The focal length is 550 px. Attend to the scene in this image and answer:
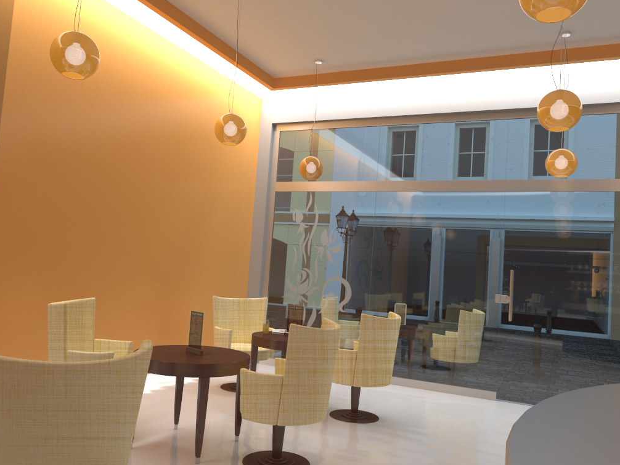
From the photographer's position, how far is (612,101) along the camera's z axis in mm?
6168

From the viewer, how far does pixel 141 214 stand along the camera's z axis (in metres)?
5.92

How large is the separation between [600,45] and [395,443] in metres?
4.66

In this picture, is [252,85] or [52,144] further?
[252,85]

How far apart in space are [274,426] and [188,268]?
3234 mm

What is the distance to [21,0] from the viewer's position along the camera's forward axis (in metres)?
4.56

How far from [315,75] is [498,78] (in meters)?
2.33

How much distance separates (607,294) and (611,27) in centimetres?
282

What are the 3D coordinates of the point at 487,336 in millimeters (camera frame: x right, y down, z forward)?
(2135, 1251, 6573)

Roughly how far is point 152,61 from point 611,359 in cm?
601

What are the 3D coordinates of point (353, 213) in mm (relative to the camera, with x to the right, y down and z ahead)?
(593, -261, 7456)

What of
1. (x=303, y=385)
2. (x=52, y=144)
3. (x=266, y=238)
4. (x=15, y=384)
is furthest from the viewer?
(x=266, y=238)

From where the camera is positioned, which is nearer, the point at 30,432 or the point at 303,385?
the point at 30,432

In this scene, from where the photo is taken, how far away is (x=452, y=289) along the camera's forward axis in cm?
680

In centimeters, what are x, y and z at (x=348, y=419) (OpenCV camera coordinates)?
(36, 175, 512)

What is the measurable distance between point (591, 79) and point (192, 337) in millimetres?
5293

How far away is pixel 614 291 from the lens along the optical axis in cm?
606

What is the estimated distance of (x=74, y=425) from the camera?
193 centimetres

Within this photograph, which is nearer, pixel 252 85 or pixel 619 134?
pixel 619 134

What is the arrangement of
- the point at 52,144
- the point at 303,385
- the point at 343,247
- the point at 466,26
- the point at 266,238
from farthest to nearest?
the point at 266,238 > the point at 343,247 > the point at 466,26 > the point at 52,144 > the point at 303,385

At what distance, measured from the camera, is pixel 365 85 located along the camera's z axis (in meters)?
7.27

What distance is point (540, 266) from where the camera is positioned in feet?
21.0

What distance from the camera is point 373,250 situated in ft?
23.9
